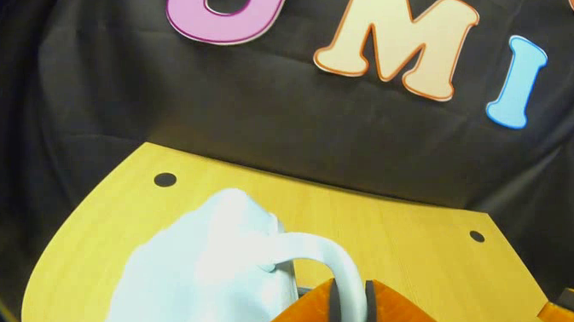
[request] Give the depth of the spot at pixel column 141, row 156 relative to the camera. [cm]
[reply] 64.8
[request] Where along the depth axis is the desk at column 408, row 239, counting from the camera (cm)?
[reply] 56.4
[request] What's the camera's distance to the spot at pixel column 418, row 92 (cm)?
[reply] 55.1
[request] Distance, the spot at pixel column 216, row 32 to the desk at column 408, row 239 (cm)?
[reply] 66.8
[request] Distance between the spot at pixel column 141, row 156 and the spot at pixel column 262, row 42 please
[cm]
[reply] 43.7
[request] What's the depth of the spot at pixel column 181, row 41 in this frame (cm)?
[reply] 50.8
[request] At what distance from the camera does the spot at pixel column 137, row 85 appear (cm)?
[reply] 57.0
[request] Of the spot at pixel column 514, row 219 and the spot at pixel column 216, row 32, which lies nearer to the camera?
[reply] spot at pixel column 216, row 32
